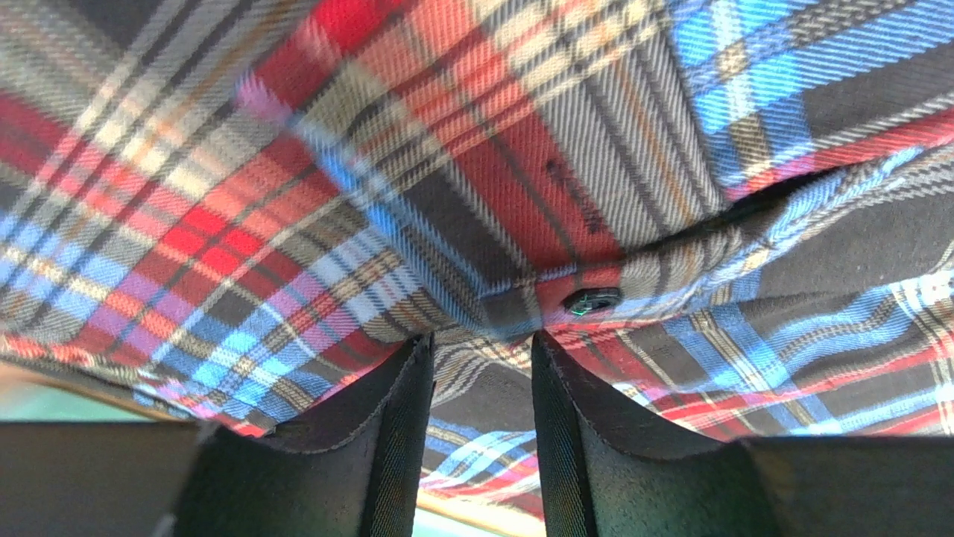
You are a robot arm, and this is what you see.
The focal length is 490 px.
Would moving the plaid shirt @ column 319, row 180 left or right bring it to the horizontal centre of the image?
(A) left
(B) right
(B) right
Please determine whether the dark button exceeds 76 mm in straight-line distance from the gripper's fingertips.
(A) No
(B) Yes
(A) No
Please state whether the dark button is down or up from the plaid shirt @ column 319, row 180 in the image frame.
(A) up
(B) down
(B) down
